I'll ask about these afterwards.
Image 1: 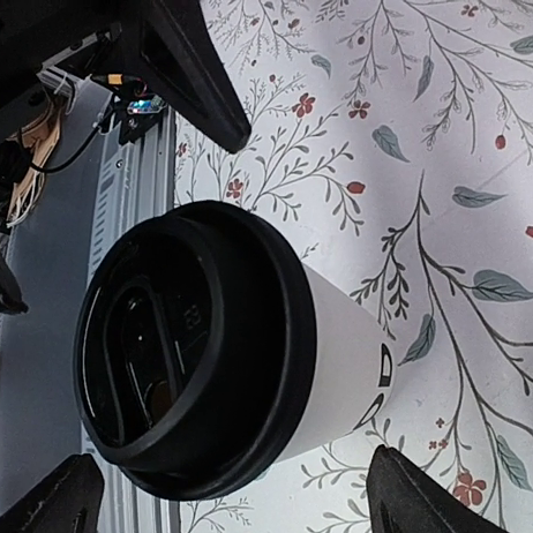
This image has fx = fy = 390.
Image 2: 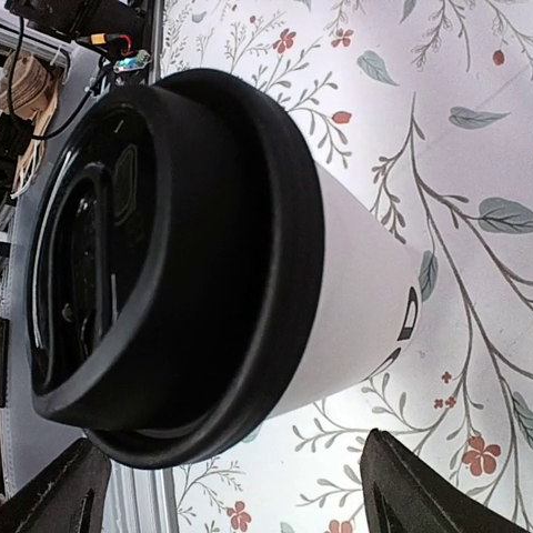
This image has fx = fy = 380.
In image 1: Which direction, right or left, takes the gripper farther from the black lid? right
